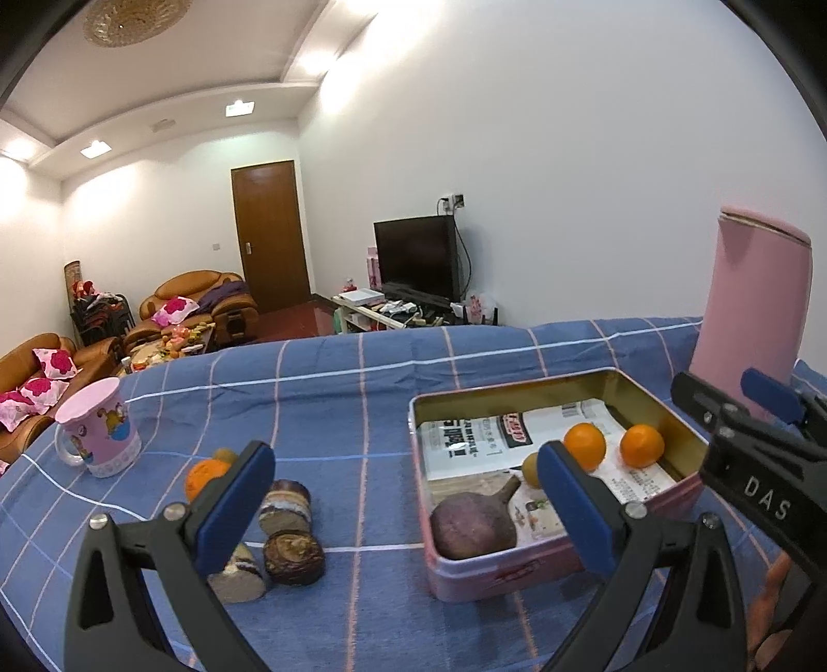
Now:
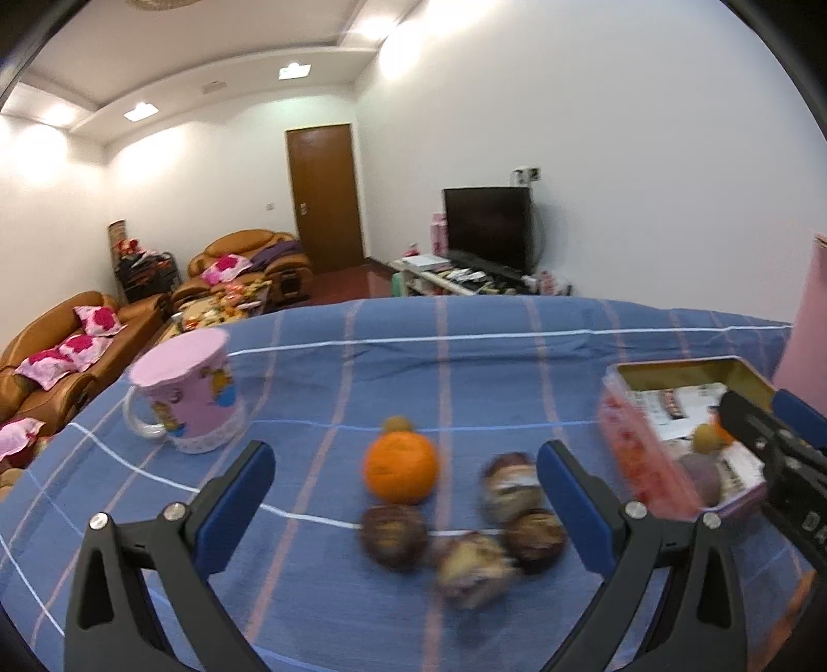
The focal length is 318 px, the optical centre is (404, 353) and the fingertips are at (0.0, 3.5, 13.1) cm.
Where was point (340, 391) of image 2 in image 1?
[204, 428]
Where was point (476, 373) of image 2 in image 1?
[306, 410]
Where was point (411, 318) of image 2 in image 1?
[257, 363]
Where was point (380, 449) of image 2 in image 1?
[193, 472]
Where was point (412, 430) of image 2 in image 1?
[233, 459]
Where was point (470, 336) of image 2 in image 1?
[301, 376]
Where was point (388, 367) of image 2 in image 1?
[236, 407]
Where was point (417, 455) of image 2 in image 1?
[209, 477]
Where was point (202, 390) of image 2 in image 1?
[100, 426]
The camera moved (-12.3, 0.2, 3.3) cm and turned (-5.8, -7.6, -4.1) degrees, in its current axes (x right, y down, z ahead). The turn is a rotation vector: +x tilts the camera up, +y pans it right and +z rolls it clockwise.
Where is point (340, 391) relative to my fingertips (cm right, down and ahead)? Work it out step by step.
Same point in image 1: (204, 428)
Lens distortion: too large to triangulate
Depth by eye ≈ 28.4 cm
Right of the camera = (x − centre x) × depth / focal length = (340 − 404) × 28.4 / 318 = -5.7 cm
Down from the camera = (y − centre y) × depth / focal length = (391 − 353) × 28.4 / 318 = 3.4 cm
From the fingertips = (right, down, depth) − fingertips = (-5.7, 3.4, 28.4) − (0.0, 3.5, 13.1) = (-5.7, -0.1, 15.3) cm
Between the fingers? no
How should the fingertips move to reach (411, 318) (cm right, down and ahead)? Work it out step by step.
Same point in image 1: (257, 363)
Lens distortion: too large to triangulate
Depth by eye ≈ 30.4 cm
Right of the camera = (x − centre x) × depth / focal length = (411 − 404) × 30.4 / 318 = 0.7 cm
Down from the camera = (y − centre y) × depth / focal length = (318 − 353) × 30.4 / 318 = -3.3 cm
From the fingertips = (right, down, depth) − fingertips = (0.7, -3.3, 30.4) − (0.0, 3.5, 13.1) = (0.7, -6.8, 17.3) cm
Between the fingers? no
